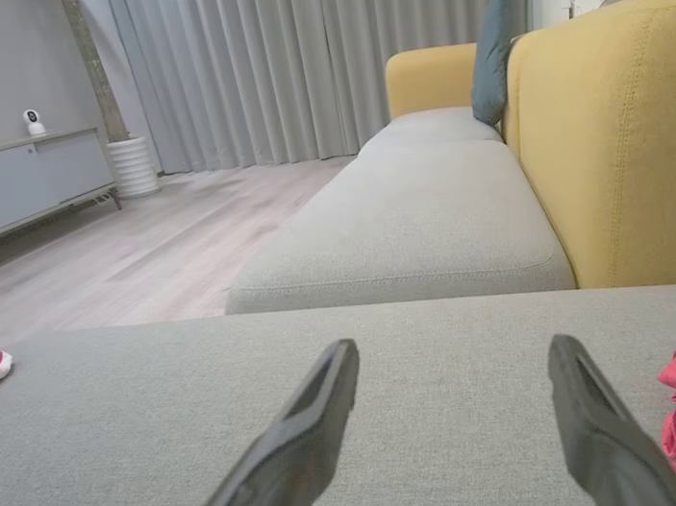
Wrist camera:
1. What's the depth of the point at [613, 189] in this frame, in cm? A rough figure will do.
56 cm
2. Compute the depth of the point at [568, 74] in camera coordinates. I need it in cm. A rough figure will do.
76 cm
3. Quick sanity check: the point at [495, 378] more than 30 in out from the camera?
no
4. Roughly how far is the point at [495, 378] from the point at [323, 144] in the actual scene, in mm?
3820 mm
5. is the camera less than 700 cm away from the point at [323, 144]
yes
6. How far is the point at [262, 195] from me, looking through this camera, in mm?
3079 mm
